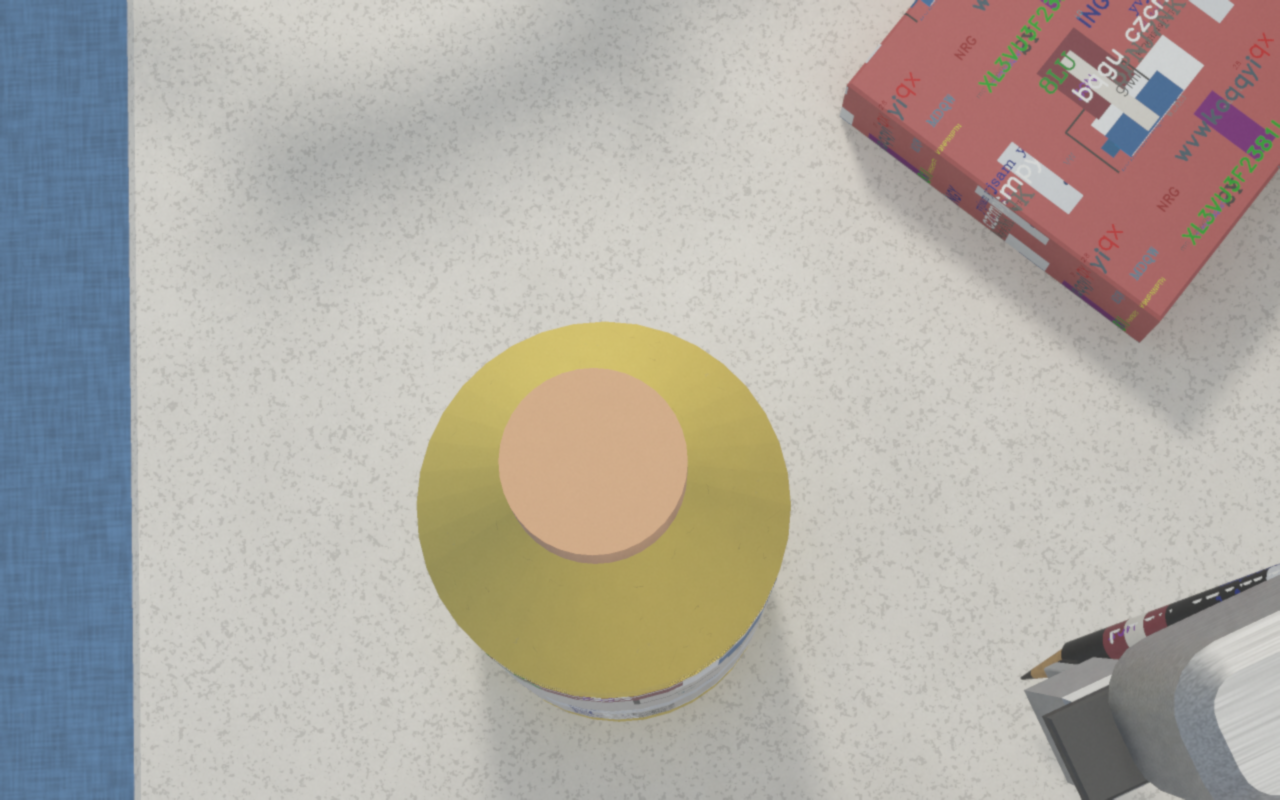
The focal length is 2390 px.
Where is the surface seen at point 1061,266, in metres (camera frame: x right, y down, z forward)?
(0.097, -0.031, 0.550)

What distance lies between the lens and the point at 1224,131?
541mm

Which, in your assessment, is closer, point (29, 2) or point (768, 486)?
point (768, 486)

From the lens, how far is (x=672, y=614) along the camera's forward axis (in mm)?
412

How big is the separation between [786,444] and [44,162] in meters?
0.948

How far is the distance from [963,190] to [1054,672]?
0.483 ft

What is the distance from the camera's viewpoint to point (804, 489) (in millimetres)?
555

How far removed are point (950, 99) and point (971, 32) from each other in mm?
17

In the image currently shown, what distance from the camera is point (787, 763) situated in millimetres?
545

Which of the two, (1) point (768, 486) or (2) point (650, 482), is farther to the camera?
(1) point (768, 486)

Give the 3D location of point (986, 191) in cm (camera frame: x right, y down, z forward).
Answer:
(7.8, -4.7, 54.1)

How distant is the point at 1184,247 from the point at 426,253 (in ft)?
0.575

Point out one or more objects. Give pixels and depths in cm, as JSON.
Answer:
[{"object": "bottle", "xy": [606, 517], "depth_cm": 37.7}]

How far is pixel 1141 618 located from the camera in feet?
1.643

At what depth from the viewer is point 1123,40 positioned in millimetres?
546

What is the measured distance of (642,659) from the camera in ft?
1.375

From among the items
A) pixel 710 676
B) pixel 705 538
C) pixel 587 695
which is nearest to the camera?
pixel 705 538

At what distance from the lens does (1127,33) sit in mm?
546
